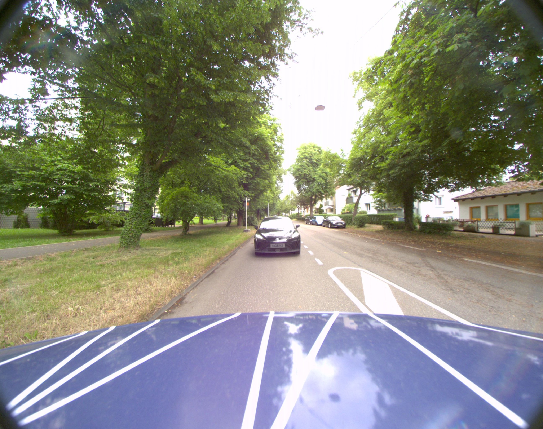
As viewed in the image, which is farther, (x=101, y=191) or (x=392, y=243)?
(x=101, y=191)

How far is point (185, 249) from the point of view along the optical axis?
819cm

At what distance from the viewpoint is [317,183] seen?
3569cm

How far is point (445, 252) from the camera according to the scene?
309 inches

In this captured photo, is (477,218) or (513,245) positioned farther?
(477,218)

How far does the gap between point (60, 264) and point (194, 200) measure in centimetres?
557

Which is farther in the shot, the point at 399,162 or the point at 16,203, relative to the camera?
the point at 16,203

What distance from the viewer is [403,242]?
417 inches

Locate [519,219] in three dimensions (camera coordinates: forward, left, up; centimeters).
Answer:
(1319, -1709, -20)

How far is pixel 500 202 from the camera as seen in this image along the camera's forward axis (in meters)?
14.2

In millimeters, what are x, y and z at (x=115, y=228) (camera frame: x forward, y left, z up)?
(16907, 13963, -1059)

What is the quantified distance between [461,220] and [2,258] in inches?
1062

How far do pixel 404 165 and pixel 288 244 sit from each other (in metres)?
8.13

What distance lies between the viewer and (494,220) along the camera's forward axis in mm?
14687

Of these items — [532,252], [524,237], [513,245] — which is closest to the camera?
[532,252]

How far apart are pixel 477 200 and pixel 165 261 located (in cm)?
2272

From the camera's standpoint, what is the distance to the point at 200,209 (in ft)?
33.6

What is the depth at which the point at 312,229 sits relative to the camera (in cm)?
2033

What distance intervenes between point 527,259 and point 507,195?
1084cm

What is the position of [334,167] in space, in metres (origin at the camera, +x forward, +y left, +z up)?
(16.68, -5.44, 4.25)

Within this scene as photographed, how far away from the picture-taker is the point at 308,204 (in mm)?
50217

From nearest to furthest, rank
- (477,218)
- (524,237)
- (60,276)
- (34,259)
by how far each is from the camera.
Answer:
(60,276) < (34,259) < (524,237) < (477,218)

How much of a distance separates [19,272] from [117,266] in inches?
95.2
